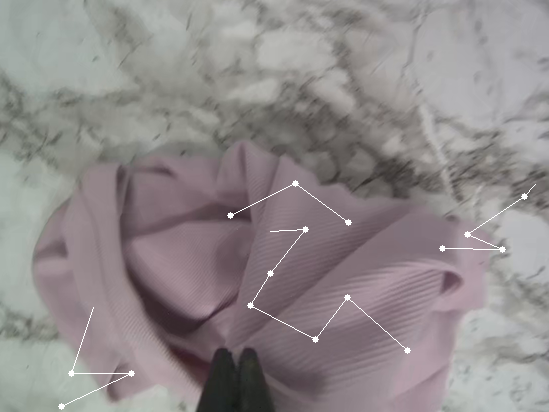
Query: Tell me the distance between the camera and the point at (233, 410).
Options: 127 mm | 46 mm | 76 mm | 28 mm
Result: 76 mm
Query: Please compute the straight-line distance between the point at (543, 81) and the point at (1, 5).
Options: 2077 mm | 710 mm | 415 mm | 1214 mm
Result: 415 mm
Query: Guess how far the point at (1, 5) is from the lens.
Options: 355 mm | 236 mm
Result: 236 mm
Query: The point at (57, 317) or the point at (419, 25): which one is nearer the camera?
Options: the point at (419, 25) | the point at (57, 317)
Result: the point at (57, 317)
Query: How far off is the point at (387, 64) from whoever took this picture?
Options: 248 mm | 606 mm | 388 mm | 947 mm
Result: 248 mm
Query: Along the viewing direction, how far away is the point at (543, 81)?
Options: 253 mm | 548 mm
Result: 253 mm
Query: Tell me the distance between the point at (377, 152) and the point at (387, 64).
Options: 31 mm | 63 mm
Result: 63 mm
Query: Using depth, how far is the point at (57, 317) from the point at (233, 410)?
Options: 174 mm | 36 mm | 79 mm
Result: 174 mm
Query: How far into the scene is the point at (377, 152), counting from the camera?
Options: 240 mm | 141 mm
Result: 240 mm
